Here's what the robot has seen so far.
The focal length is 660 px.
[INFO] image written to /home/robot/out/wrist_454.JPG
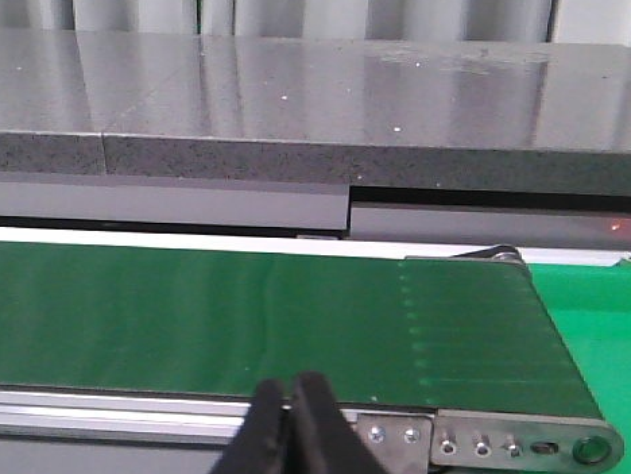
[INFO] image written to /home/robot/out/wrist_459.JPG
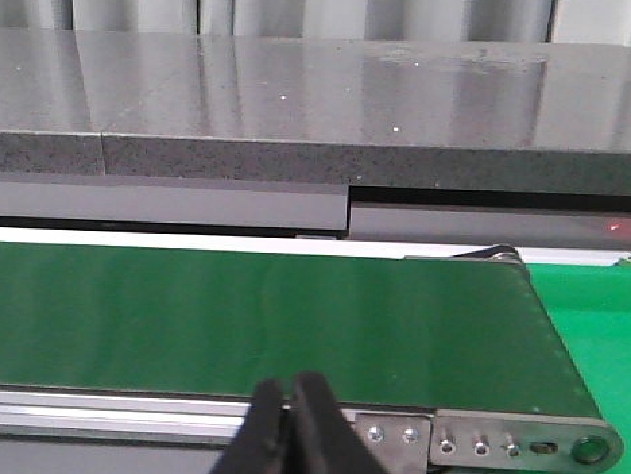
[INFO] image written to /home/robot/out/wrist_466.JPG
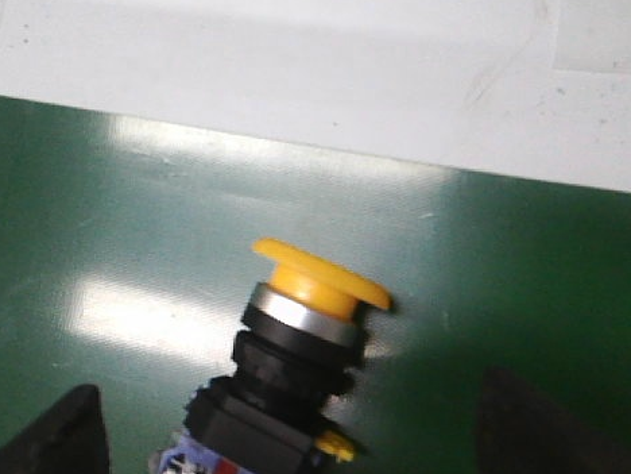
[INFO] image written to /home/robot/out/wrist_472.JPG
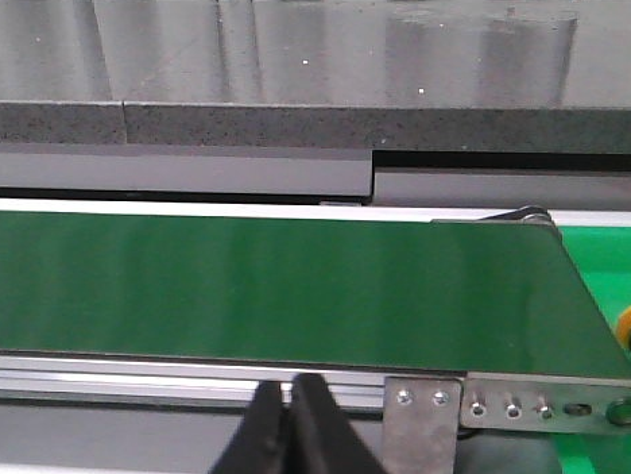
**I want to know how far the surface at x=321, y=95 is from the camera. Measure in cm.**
59.4 centimetres.

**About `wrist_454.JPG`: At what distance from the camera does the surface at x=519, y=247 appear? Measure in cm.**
62.6 centimetres.

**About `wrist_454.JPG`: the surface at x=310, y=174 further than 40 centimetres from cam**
Yes.

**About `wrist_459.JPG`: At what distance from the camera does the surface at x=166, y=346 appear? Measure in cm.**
33.2 centimetres.

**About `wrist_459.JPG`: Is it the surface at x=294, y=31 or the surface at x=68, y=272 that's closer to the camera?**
The surface at x=68, y=272.

